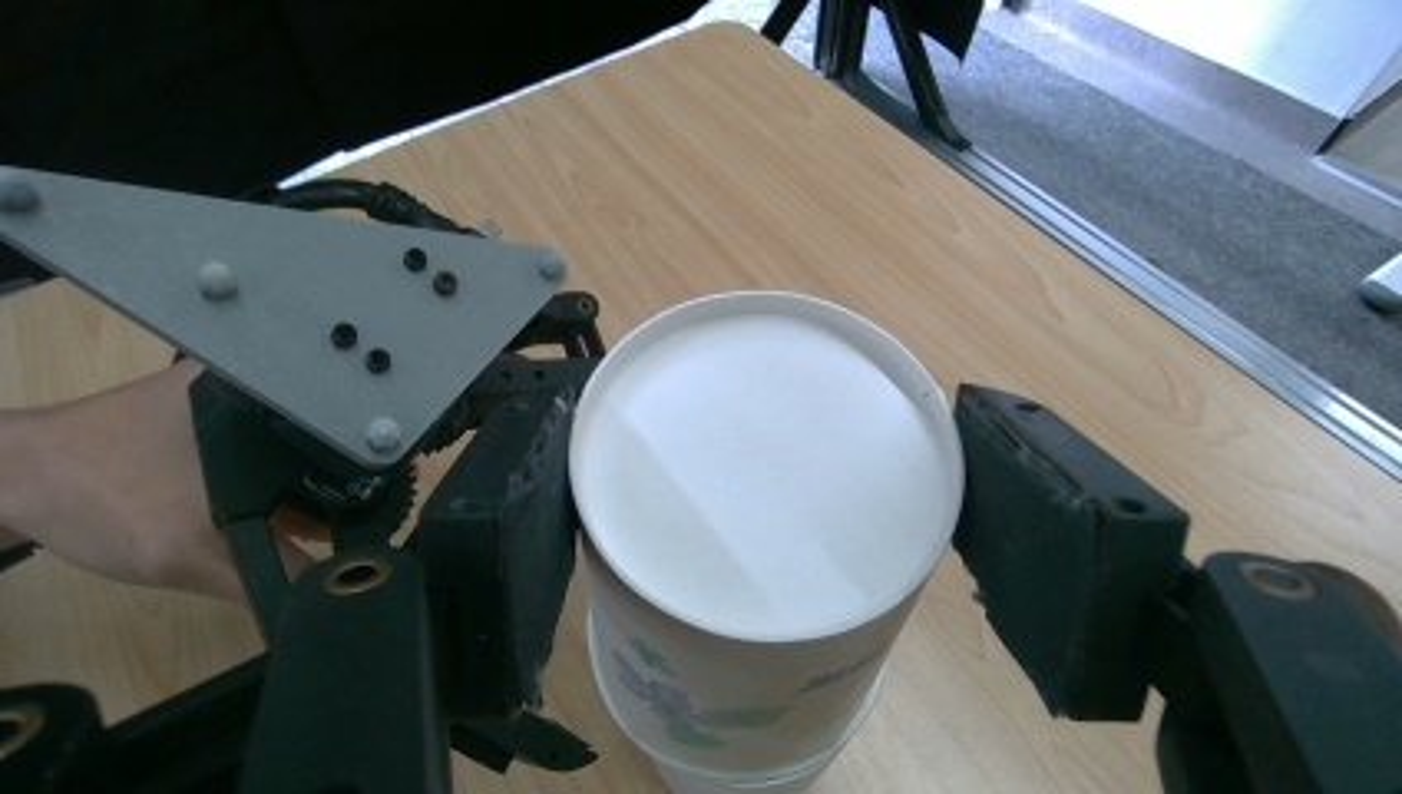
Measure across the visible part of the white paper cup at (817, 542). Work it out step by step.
Physical span: about 4.4 cm
Edges: (586, 542), (947, 542)
Apparent span = 947 - 586 = 361 px
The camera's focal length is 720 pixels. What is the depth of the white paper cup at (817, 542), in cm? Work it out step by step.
Distance from the camera = focal length * physical span / apparent span = 720 * 4.4 / 361 = 8.8 cm
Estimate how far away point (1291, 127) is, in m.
1.324
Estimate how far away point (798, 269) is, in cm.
41.8
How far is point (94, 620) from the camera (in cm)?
31.5
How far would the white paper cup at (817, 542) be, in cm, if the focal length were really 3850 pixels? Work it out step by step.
Distance from the camera = focal length * physical span / apparent span = 3850 * 4.4 / 361 = 46.9 cm
